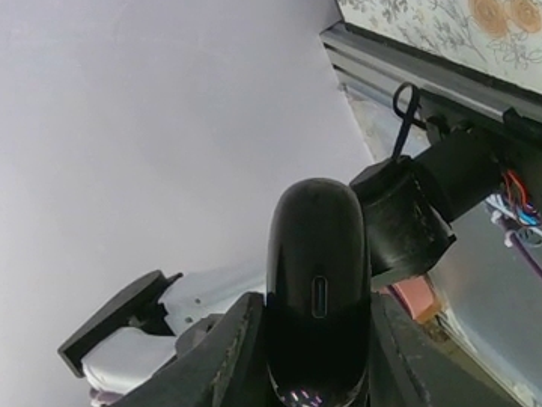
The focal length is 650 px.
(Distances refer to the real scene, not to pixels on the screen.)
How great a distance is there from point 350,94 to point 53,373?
0.514 m

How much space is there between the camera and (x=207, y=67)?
753mm

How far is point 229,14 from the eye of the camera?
73.8 cm

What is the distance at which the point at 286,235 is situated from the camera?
13.7 centimetres

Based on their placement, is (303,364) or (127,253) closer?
(303,364)

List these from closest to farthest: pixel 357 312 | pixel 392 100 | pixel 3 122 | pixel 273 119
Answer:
1. pixel 357 312
2. pixel 392 100
3. pixel 3 122
4. pixel 273 119

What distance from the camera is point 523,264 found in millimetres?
624

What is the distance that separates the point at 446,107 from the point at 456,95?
0.023m

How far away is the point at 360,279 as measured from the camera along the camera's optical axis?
137 mm

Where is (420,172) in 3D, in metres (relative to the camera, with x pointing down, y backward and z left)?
(-0.024, -0.511, -0.120)

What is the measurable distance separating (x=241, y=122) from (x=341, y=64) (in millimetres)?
138

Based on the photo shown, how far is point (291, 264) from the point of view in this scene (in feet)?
0.443

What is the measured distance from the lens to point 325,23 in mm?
781

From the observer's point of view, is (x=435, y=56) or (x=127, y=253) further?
(x=127, y=253)

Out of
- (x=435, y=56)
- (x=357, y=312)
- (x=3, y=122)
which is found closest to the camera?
(x=357, y=312)

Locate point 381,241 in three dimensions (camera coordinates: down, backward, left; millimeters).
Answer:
(29, -487, -84)

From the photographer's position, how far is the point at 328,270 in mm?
134

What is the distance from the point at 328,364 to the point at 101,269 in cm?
70.7

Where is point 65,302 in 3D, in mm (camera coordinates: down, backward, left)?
(120, -808, 247)

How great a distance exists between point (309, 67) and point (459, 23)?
33.8 centimetres

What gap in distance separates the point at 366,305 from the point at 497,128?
40.1 cm

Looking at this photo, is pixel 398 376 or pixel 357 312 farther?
pixel 357 312

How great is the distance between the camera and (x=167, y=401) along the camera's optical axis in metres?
0.082
